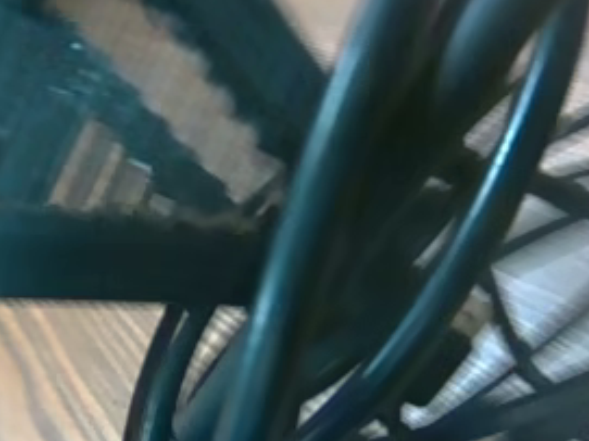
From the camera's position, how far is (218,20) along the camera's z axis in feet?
0.25

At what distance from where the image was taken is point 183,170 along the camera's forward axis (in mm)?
79

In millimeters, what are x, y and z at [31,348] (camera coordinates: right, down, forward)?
(-168, 82, 427)

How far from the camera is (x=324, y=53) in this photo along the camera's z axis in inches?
16.60

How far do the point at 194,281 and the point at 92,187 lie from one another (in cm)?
1.6

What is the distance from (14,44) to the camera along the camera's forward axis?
2.60 inches

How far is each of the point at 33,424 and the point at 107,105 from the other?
1.199 ft

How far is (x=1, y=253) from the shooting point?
67mm

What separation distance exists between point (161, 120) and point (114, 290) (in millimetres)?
19

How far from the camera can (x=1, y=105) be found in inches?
2.60

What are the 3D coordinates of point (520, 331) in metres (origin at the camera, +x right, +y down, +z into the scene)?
(0.080, 0.041, 0.273)

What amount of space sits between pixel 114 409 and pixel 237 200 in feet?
1.01

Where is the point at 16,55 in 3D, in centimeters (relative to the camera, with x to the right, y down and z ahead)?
(-2.7, -1.6, 6.6)

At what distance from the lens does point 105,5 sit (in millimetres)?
71

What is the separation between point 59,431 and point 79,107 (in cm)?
34.6

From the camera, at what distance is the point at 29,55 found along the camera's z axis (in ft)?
0.22

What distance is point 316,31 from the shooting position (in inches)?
17.22
